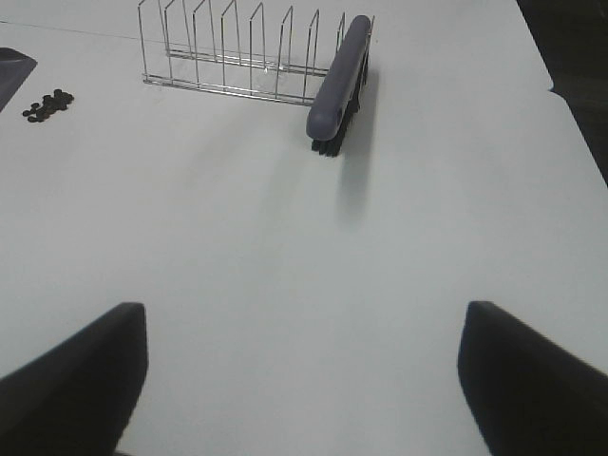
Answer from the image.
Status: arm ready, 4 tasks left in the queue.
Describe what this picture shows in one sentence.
A mostly bare, pale tabletop with a wire rack and a long dark object with rounded ends near the far edge, a small cluster of dark pieces at the left, and two dark, blurry gripper fingers in the lower corners.

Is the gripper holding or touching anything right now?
No, the gripper isn't holding or touching anything that can be seen.

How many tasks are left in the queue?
4 tasks

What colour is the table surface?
Pale grey or white

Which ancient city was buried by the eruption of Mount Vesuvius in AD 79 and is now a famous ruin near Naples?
Pompeii

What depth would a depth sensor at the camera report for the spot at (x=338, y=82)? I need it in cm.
45.4 centimetres

